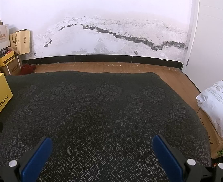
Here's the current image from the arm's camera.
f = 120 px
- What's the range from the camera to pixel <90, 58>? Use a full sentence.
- The camera sees pixel <90, 58> at a depth of 164.6cm.
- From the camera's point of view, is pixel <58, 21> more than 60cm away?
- yes
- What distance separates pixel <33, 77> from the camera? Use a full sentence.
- From where the picture was taken, pixel <33, 77> is about 48.9cm away.
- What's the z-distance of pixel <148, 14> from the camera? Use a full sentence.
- The camera sees pixel <148, 14> at a depth of 130.5cm.
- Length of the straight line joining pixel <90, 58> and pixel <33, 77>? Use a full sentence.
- In the real scene, pixel <90, 58> and pixel <33, 77> are separated by 121.9cm, point to point.
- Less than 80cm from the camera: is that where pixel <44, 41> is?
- no
